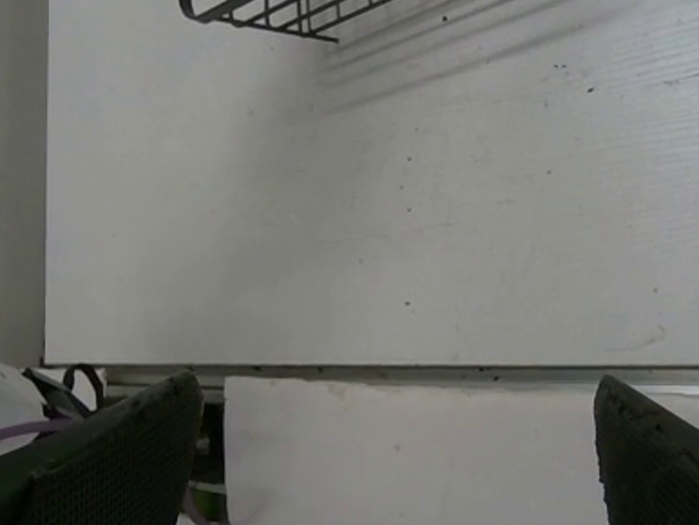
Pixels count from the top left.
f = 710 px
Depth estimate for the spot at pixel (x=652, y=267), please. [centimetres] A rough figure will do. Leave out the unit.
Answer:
38
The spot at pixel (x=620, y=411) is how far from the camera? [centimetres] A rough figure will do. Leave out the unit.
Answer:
12
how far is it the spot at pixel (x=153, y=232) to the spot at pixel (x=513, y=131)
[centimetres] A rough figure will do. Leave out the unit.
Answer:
41
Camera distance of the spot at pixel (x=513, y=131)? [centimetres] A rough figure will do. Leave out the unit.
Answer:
45
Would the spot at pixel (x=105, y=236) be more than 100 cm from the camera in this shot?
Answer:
no
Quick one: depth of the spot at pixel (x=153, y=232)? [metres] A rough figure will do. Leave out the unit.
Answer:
0.73
